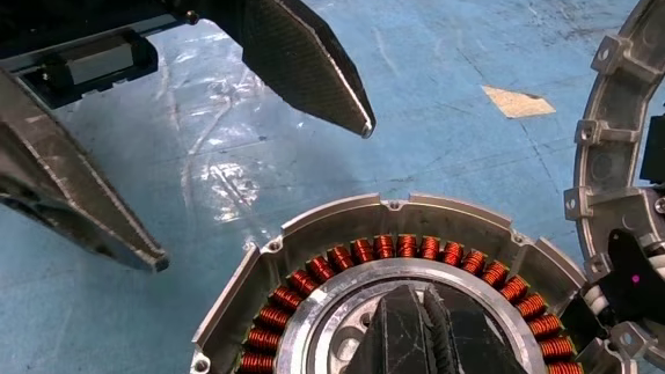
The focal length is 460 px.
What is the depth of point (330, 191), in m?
0.173
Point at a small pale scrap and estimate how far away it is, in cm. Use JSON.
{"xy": [516, 105], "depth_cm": 20.7}
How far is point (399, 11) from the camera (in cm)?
25.9
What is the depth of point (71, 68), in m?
0.115
